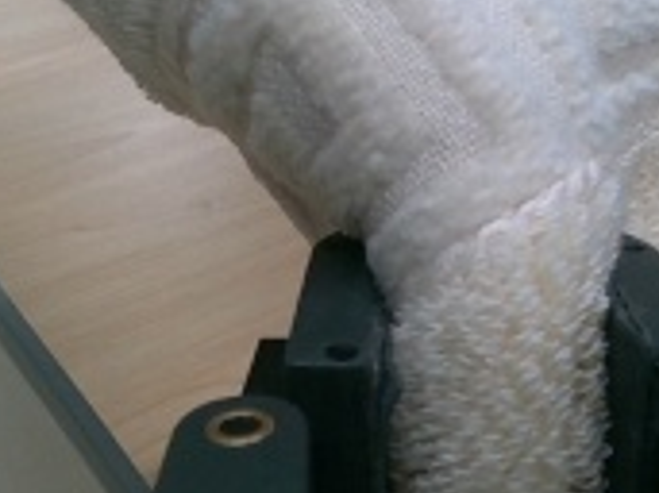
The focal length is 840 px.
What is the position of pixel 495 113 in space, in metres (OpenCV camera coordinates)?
(0.017, -0.013, 0.083)

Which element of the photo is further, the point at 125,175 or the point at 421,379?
the point at 125,175

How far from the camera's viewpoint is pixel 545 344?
8.3 centimetres

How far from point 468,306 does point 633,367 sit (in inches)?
0.67

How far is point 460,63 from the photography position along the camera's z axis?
82 mm

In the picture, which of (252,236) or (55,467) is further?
(252,236)

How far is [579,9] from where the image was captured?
0.089 m

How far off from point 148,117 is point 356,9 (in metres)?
0.366

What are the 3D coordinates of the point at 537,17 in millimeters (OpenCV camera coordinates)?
(22, -24, 86)

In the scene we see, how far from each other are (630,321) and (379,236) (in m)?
0.027

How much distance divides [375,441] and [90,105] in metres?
0.386

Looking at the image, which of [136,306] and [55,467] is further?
[136,306]

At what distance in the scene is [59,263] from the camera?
0.351 metres

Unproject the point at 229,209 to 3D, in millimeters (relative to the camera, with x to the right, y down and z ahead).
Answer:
(-45, -17, 390)

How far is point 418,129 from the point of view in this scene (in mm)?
83

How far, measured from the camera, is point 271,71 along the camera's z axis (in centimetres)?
8.5

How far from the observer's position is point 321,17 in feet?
0.269

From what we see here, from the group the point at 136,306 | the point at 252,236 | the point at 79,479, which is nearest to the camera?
the point at 79,479

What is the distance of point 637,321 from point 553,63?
1.10 inches

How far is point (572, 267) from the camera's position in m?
0.083

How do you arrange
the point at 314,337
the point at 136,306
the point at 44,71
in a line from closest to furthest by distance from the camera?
the point at 314,337, the point at 136,306, the point at 44,71

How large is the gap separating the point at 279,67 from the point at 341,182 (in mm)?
13

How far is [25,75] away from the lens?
444 millimetres
